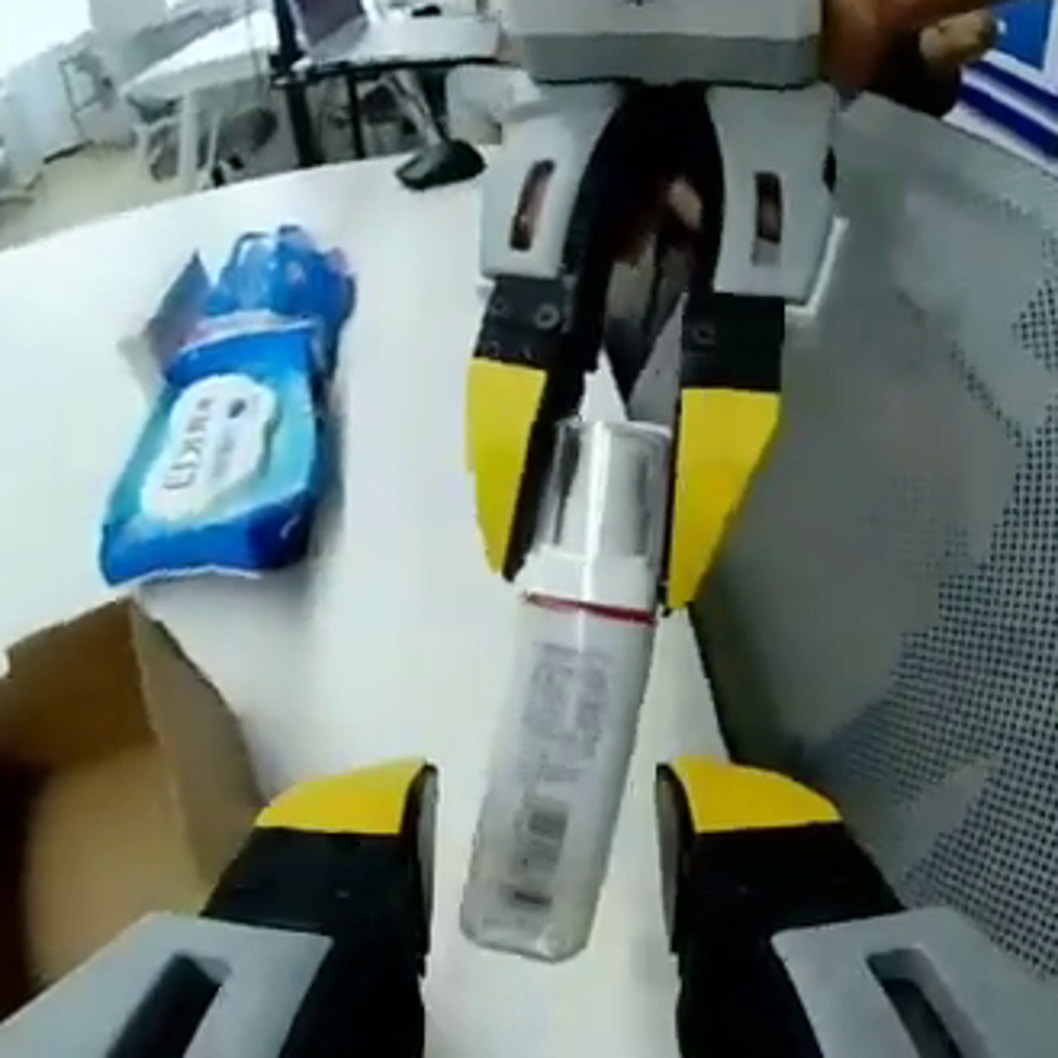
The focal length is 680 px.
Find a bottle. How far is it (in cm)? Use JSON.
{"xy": [586, 577], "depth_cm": 13.1}
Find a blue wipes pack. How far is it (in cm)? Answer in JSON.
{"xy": [223, 480], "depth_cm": 31.7}
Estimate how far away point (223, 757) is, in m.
0.218
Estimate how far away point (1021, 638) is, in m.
0.171
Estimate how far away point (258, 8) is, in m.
3.141
